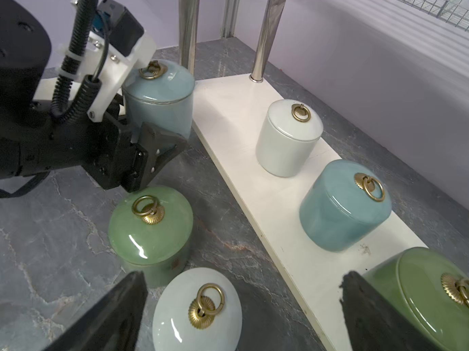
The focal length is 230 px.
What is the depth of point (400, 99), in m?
0.500
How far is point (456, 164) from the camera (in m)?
0.469
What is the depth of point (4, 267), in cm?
24.9
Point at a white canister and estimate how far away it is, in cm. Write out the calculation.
Location: (195, 315)
Edges: (153, 317), (241, 317)
Span in pixels = 241 − 153 = 88 px
Real span ≈ 7.4 cm
Depth = focal length × real span / span in pixels = 230 × 7.4 / 88 = 19.3 cm
